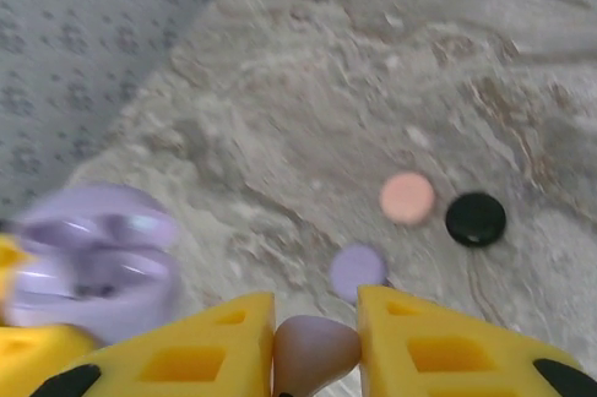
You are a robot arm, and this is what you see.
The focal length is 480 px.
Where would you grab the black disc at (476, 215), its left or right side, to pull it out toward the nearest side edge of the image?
right
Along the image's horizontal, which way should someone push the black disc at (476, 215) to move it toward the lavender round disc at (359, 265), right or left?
left
